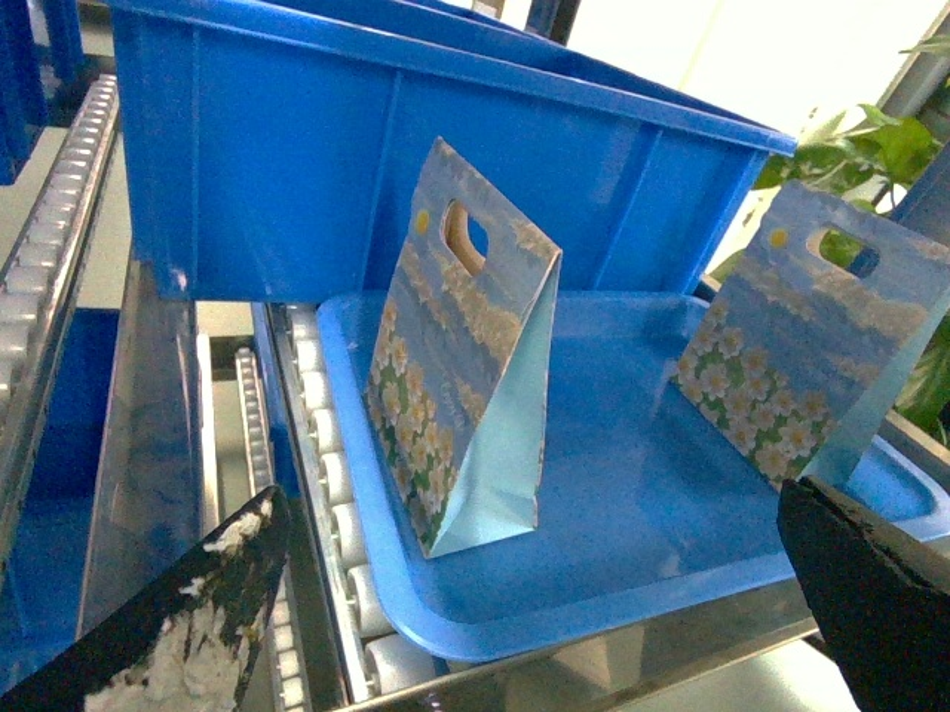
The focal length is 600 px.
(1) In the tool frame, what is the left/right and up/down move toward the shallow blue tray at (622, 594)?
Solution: right 4.6 cm, down 13.1 cm
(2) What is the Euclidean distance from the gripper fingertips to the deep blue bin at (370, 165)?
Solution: 30.6 cm
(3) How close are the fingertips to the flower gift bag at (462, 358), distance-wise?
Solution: 15.0 cm
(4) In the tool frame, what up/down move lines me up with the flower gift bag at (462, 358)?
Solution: down 5.1 cm
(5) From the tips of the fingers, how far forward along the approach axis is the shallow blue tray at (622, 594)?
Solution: 8.7 cm
